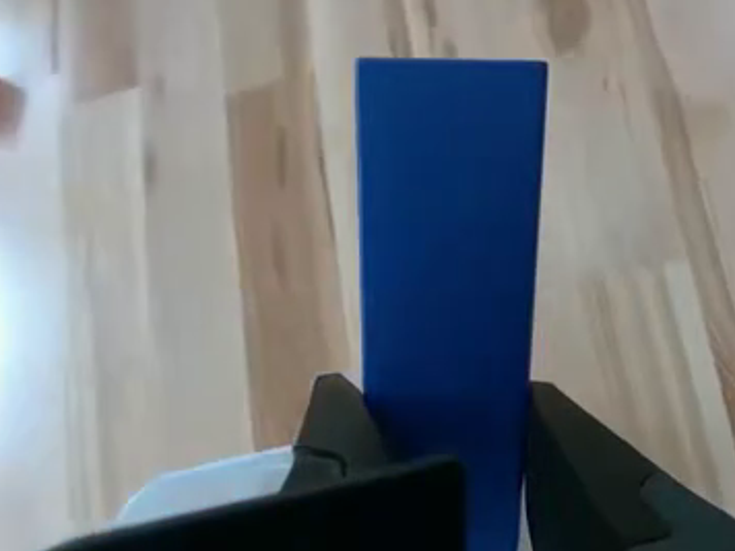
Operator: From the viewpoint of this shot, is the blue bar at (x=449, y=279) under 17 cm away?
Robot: yes
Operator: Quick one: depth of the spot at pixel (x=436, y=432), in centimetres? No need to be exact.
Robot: 9 cm
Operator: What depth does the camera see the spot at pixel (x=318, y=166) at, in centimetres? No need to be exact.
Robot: 28 cm
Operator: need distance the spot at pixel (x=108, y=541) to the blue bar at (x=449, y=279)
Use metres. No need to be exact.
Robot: 0.06 m
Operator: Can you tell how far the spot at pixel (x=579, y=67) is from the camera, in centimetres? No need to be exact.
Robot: 25 cm
